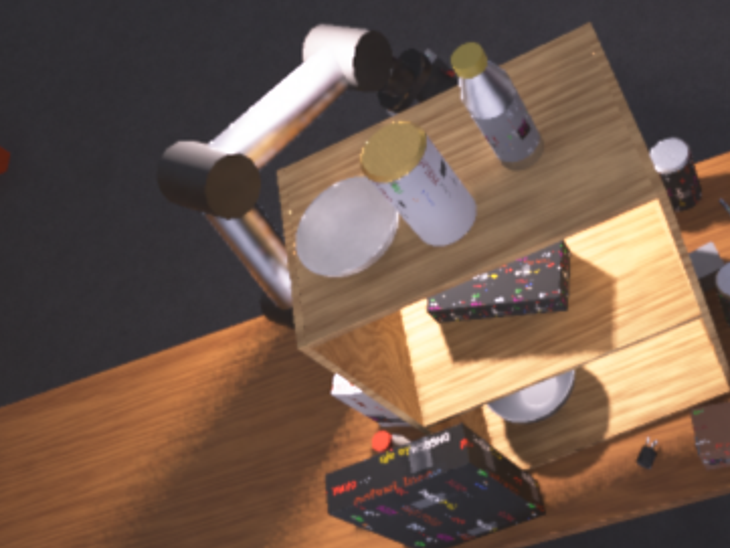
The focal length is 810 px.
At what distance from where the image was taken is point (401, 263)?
0.832 meters

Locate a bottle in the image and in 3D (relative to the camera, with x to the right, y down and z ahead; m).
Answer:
(498, 108), at (0.121, -0.152, 0.740)

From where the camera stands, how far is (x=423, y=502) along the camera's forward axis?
3.454ft

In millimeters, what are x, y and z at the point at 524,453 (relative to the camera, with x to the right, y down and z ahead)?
(245, 279, 1233)

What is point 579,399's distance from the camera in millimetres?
1228

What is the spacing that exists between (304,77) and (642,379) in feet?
2.210

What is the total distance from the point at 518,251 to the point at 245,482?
2.936 feet

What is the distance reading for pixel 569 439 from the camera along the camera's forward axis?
1.206m

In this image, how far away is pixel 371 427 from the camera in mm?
1413

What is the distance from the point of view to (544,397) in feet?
4.120

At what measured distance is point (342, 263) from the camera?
2.836 ft

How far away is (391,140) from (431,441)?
42.5 cm

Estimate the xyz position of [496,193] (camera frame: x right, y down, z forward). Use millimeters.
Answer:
(132, -82, 813)

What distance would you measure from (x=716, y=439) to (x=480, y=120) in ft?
1.894

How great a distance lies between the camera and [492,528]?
1.191 meters
